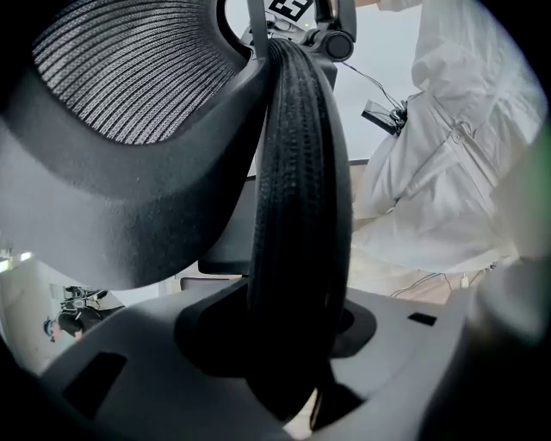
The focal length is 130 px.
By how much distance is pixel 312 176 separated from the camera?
0.189 ft

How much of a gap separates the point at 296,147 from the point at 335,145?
20 millimetres

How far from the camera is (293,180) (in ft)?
0.194

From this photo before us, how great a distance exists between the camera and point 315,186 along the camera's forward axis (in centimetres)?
5.7

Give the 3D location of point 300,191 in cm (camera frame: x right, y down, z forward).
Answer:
(1.1, -1.3, 5.8)

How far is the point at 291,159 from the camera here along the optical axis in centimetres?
6.0

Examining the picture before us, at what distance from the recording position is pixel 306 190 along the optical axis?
5.8 cm

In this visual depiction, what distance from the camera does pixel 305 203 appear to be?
2.27 inches

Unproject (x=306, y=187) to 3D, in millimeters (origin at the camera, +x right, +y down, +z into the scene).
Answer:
(14, -15, 58)

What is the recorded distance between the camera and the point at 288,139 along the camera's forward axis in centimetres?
6.2

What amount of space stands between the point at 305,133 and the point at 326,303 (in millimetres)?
85

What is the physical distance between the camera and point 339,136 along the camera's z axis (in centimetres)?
5.8

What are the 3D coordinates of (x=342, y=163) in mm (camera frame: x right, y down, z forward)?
(32, -28, 57)

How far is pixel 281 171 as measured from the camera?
61 mm
